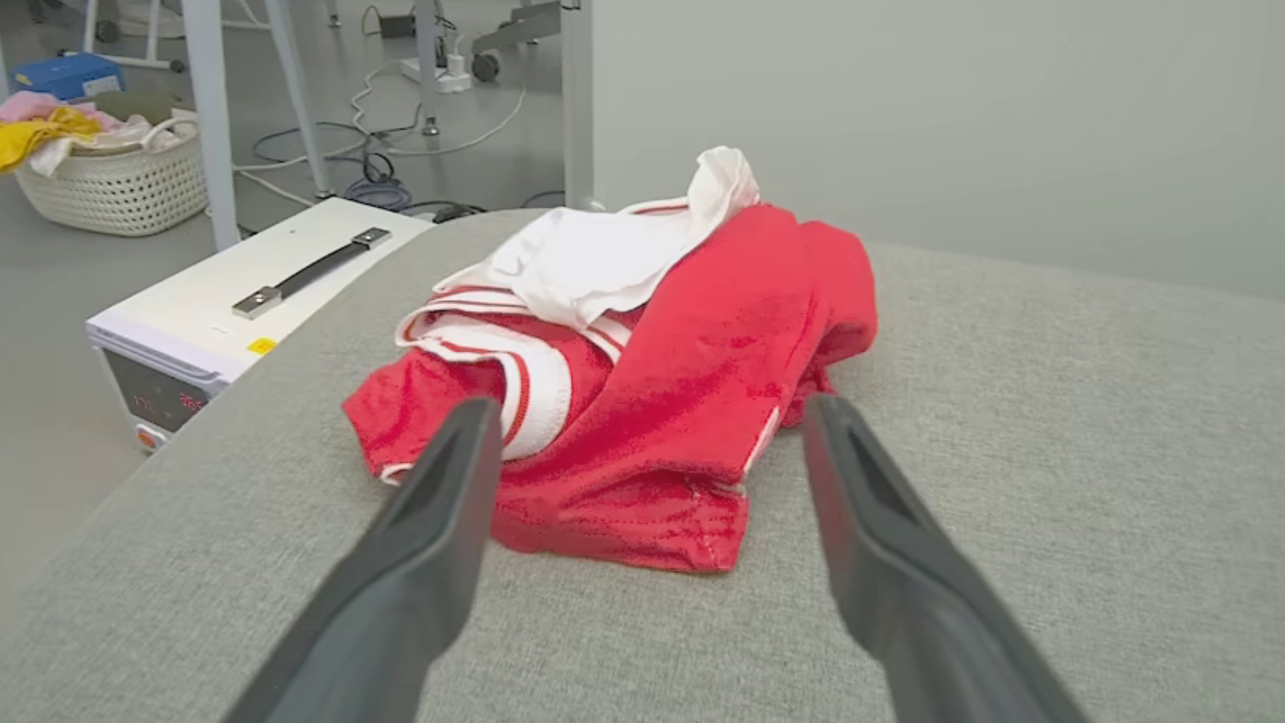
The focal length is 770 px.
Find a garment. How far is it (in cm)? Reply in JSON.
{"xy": [659, 387], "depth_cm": 25.5}
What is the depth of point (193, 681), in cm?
22.7
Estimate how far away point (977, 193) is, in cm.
65.3
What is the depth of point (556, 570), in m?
0.25
